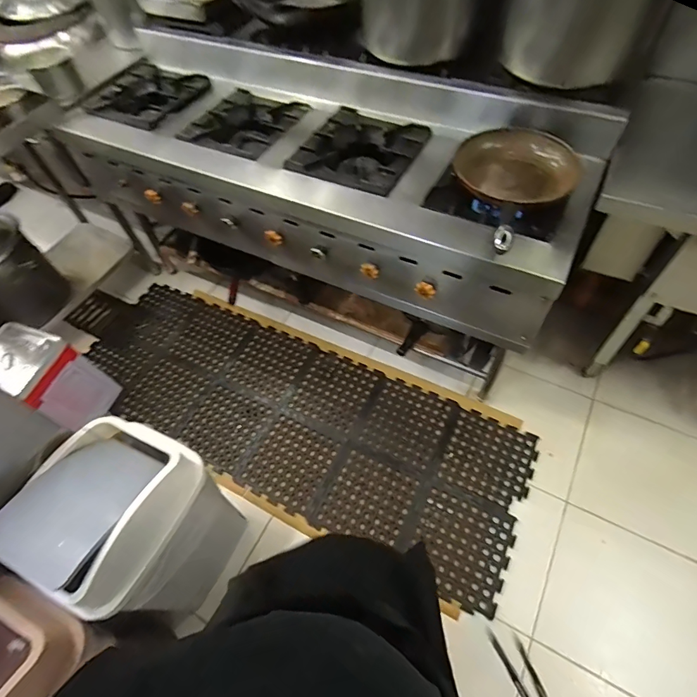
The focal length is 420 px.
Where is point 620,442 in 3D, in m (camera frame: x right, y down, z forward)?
(0.921, 0.318, 1.423)

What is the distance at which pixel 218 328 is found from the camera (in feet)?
5.783

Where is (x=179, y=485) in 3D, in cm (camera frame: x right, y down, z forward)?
(-34.0, 27.5, 84.5)

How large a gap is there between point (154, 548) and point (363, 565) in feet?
1.359

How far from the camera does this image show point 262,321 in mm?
1750

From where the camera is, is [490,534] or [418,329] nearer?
[490,534]

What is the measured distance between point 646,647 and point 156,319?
198.4cm

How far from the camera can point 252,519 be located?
4.369 feet

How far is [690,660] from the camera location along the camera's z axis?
1.084 metres

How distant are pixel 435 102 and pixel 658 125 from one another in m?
0.638

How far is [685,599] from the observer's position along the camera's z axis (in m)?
1.152

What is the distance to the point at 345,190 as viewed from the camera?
1202mm

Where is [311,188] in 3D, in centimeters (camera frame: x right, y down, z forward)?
(-10.8, -47.0, 123.3)

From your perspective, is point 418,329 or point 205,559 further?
point 418,329

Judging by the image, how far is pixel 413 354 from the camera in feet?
5.320

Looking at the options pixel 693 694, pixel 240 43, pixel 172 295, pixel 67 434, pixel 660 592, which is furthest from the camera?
pixel 172 295

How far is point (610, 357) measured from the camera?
1297 millimetres

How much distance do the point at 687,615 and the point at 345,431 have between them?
1.075 metres

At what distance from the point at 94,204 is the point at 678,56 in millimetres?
2405

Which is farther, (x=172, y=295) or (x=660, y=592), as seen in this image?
(x=172, y=295)

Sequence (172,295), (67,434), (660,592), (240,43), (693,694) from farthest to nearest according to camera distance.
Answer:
(172,295) → (240,43) → (660,592) → (693,694) → (67,434)

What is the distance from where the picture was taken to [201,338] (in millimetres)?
1751

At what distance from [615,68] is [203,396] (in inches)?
62.20
